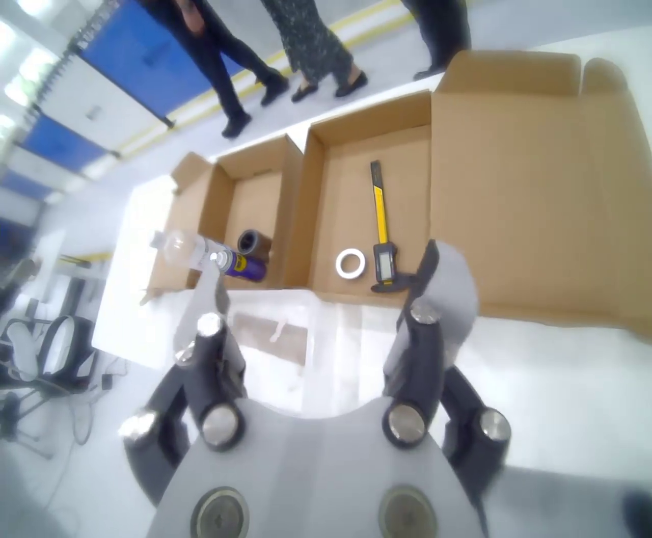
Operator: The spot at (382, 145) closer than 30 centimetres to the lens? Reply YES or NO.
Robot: NO
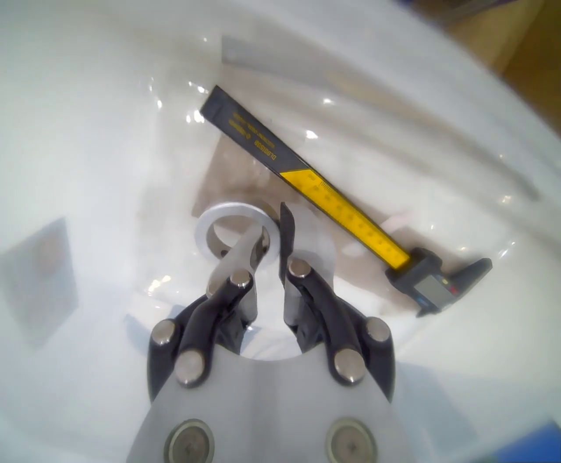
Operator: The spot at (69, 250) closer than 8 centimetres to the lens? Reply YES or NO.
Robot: NO
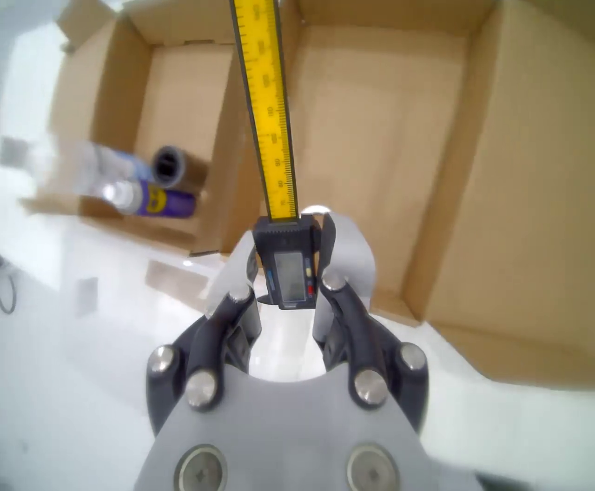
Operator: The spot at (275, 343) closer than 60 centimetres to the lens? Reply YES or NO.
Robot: YES
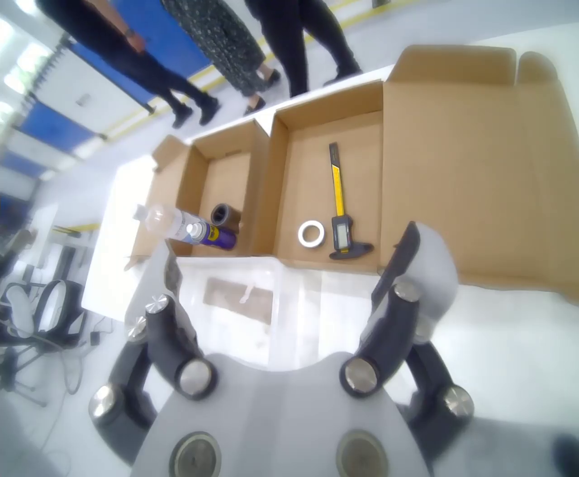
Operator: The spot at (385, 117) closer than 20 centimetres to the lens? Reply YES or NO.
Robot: NO
